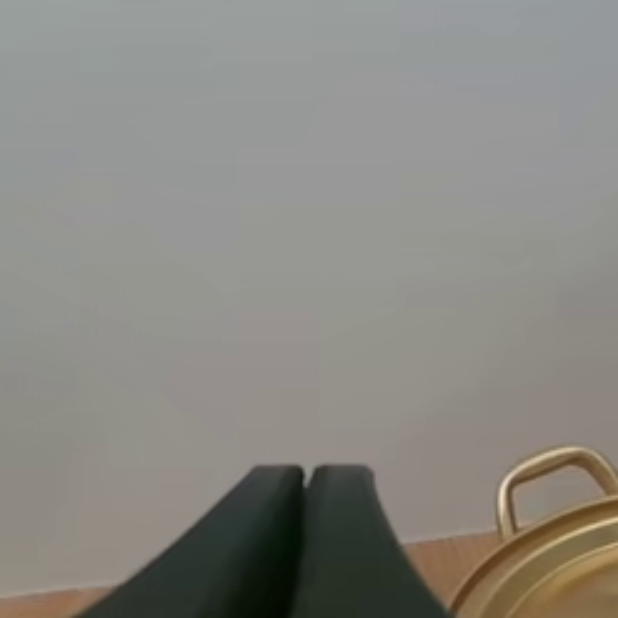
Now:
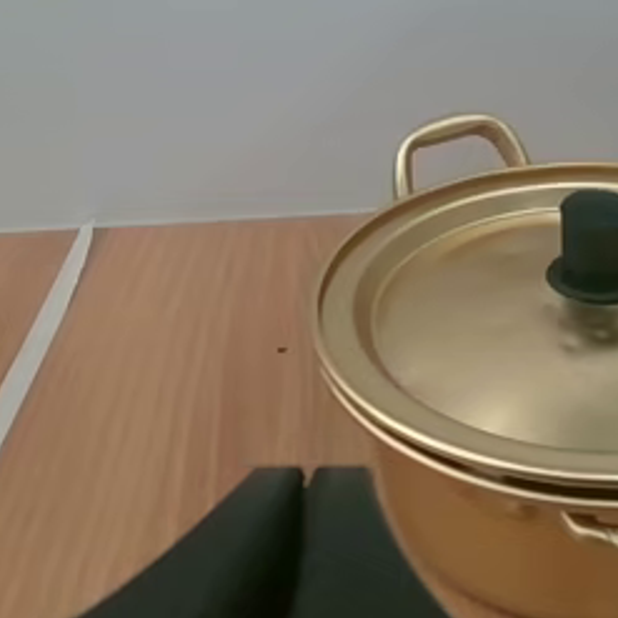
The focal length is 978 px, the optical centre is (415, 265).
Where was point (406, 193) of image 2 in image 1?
[511, 533]
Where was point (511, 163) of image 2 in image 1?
[609, 492]
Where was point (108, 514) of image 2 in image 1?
out of view
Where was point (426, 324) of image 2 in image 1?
out of view
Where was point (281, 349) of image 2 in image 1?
out of view
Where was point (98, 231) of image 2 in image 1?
hidden
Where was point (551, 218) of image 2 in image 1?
out of view
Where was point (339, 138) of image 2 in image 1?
[440, 465]
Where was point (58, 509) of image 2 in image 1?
out of view
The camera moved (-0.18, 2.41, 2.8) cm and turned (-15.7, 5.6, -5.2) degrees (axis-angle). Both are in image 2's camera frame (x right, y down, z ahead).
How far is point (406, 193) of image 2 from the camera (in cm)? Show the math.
Same point in image 1: (511, 533)
Lens distortion: small
Corrected for the turn = (511, 533) rotated by (15.7, -5.6, 5.2) degrees = (401, 261)
Shift in y = 261 - 193 = 68 px
Pixels from centre = 261 - 265 = -4 px
Depth = (focal length × move down - pixels from centre × move ahead) / shift = (978 × 2.41 - (-4) × 2.8) / 68 = (2356.98 - (-11.2)) / 68 = 2368.18 / 68 = 34.8 cm
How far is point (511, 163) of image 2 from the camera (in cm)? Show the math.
Same point in image 1: (609, 492)
Lens distortion: small
Corrected for the turn = (609, 492) rotated by (15.7, -5.6, 5.2) degrees = (499, 231)
Shift in y = 231 - 163 = 68 px
Pixels from centre = 231 - 265 = -34 px
Depth = (focal length × move down - pixels from centre × move ahead) / shift = (978 × 2.41 - (-34) × 2.8) / 68 = (2356.98 - (-95.2)) / 68 = 2452.18 / 68 = 36.1 cm
